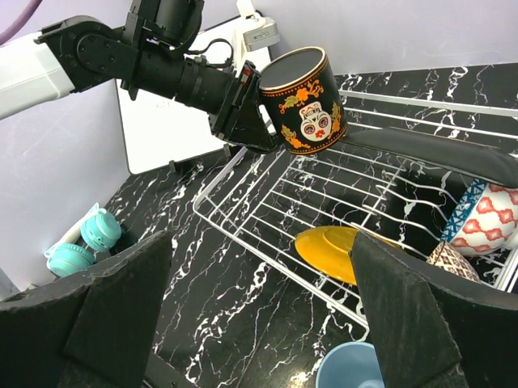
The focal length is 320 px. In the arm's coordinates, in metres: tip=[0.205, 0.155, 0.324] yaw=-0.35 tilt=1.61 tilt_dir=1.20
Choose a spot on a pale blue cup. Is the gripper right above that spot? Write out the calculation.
Pale blue cup: pixel (350, 367)
Going straight down, the gripper lands at: (362, 367)
Gap right in the image: about -0.011 m
Gap up in the image: about 0.000 m
Image right, in the arm's axes = (cos(yaw), sin(yaw)) = (cos(-0.35), sin(-0.35)) = (0.939, -0.343)
Image up, in the arm's axes = (-sin(yaw), cos(yaw)) = (0.343, 0.939)
Move = gap right * image right + gap up * image up = -0.011 * (0.939, -0.343) + 0.000 * (0.343, 0.939) = (-0.010, 0.004) m
New position = tip + move = (0.205, 0.155) + (-0.010, 0.004) = (0.195, 0.159) m
Distance to move = sqrt((-0.010)^2 + 0.004^2) = 0.011 m
Lined up (within 0.02 m)? 0.011 < 0.02, so yes
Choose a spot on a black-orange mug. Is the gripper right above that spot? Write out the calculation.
Black-orange mug: pixel (301, 100)
Going straight down, the gripper lands at: (362, 367)
Gap right in the image: about 0.012 m (measured parallel to the ground, though from here the point appears left of the landing spot)
Gap up in the image: about 0.271 m
Image right, in the arm's axes = (cos(yaw), sin(yaw)) = (cos(-0.35), sin(-0.35)) = (0.939, -0.343)
Image up, in the arm's axes = (-sin(yaw), cos(yaw)) = (0.343, 0.939)
Move = gap right * image right + gap up * image up = 0.012 * (0.939, -0.343) + 0.271 * (0.343, 0.939) = (0.104, 0.250) m
New position = tip + move = (0.205, 0.155) + (0.104, 0.250) = (0.309, 0.405) m
Distance to move = sqrt(0.104^2 + 0.250^2) = 0.271 m
Lined up (within 0.02 m)? 0.271 >= 0.02, so no
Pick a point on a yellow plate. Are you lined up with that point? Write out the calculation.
Yellow plate: pixel (324, 246)
Going straight down, the gripper lands at: (362, 367)
Gap right in the image: about -0.008 m
Gap up in the image: about 0.114 m
Image right, in the arm's axes = (cos(yaw), sin(yaw)) = (cos(-0.35), sin(-0.35)) = (0.939, -0.343)
Image up, in the arm's axes = (-sin(yaw), cos(yaw)) = (0.343, 0.939)
Move = gap right * image right + gap up * image up = -0.008 * (0.939, -0.343) + 0.114 * (0.343, 0.939) = (0.032, 0.110) m
New position = tip + move = (0.205, 0.155) + (0.032, 0.110) = (0.237, 0.265) m
Distance to move = sqrt(0.032^2 + 0.110^2) = 0.115 m
Lined up (within 0.02 m)? 0.115 >= 0.02, so no
